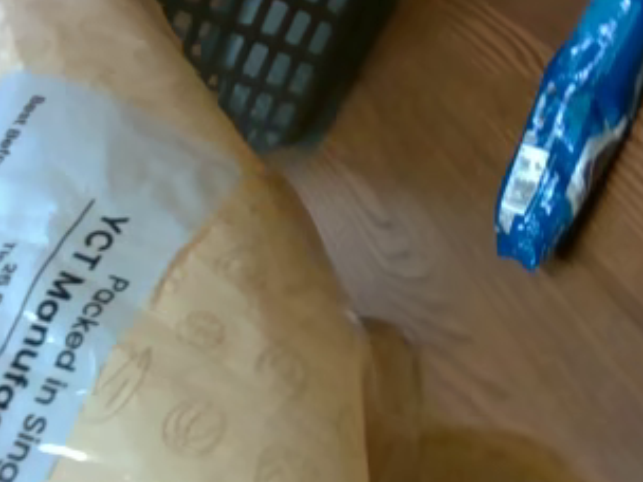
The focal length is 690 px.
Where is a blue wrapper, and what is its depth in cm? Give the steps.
Pixel: (582, 110)
Endpoints: (544, 76), (632, 111)
Span in the image = √((632 − 544)² + (111 − 76)²) = 95 px
Real span ≈ 4.9 cm
Depth = focal length × real span / span in the image = 690 × 4.9 / 95 = 35.6 cm
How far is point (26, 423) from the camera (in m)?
0.067
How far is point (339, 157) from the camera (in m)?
0.612
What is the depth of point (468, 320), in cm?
43.9
